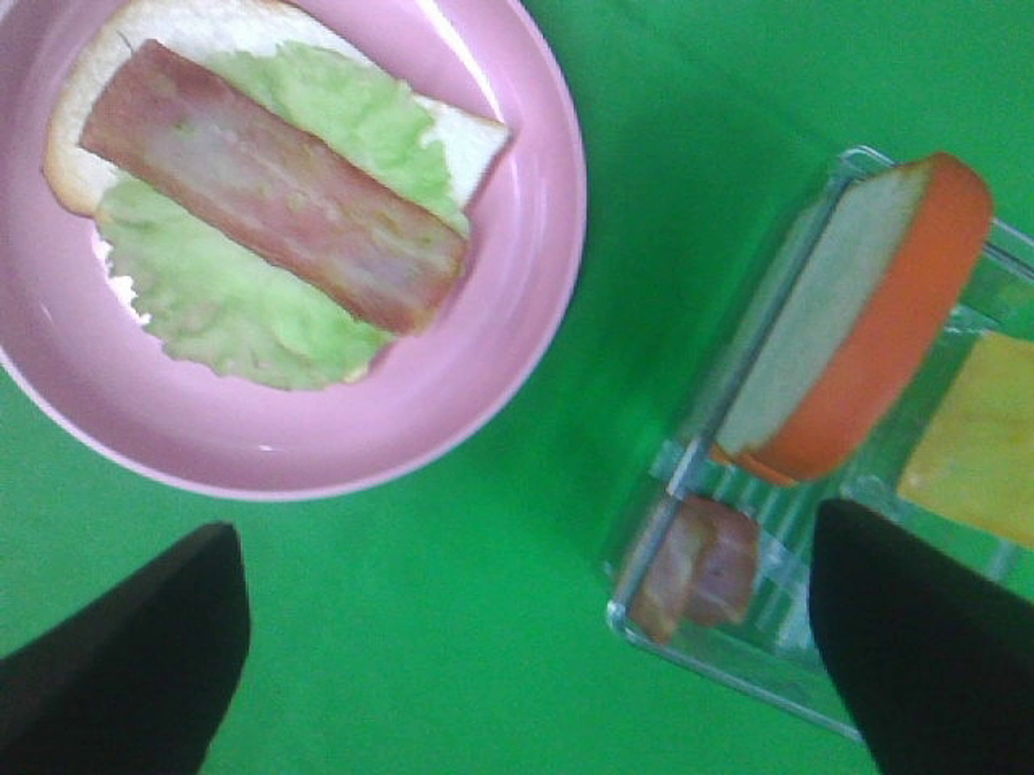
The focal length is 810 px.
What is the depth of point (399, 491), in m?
0.32
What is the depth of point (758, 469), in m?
0.23
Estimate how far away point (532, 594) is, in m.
0.33
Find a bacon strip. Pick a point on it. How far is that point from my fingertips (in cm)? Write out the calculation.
Where the fingertips would meet: pixel (518, 567), depth ~ 12.0 cm
Bacon strip: pixel (170, 121), depth ~ 26.1 cm
Forward = object depth - fingertip depth = 26.1 - 12.0 = 14.1 cm
Right of the fingertips ~ -11.1 cm
Down from the fingertips ~ -10.7 cm
Distance = sqrt(forward**2 + right**2 + down**2) = sqrt(14.1**2 + (-11.1)**2 + (-10.7)**2) = 20.9 cm
